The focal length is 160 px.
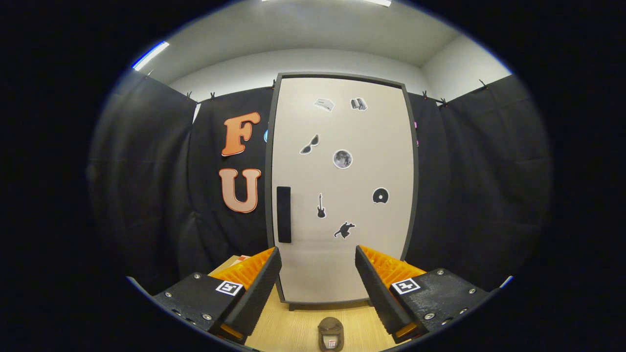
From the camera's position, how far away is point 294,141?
345 millimetres

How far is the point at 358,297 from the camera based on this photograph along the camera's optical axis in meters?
0.37

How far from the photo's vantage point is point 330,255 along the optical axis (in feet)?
1.17

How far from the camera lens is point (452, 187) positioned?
32.46 inches

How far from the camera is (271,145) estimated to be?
0.34 meters

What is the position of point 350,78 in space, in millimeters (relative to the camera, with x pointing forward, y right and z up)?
(354, 94, 333)

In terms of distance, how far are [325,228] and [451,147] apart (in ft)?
3.72

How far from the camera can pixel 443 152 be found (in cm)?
85.2

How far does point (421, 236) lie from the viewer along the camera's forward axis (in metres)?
0.85

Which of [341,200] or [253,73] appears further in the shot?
[253,73]

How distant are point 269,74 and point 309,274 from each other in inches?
62.21

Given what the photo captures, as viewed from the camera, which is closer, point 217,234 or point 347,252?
point 347,252

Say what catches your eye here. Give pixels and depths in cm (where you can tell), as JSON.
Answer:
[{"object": "wooden worktop", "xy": [293, 327]}, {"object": "dark handle", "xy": [283, 214], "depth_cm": 33.6}, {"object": "brown shoe", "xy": [331, 332]}, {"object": "shut shoe cabinet door", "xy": [342, 195], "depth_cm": 35.0}]

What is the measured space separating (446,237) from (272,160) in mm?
1242

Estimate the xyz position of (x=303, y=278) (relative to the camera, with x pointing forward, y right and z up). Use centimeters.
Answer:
(36.3, -3.5, -30.0)

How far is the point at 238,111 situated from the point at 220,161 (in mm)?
402

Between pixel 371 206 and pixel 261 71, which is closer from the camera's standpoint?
pixel 371 206

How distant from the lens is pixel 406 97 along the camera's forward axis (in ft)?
1.15
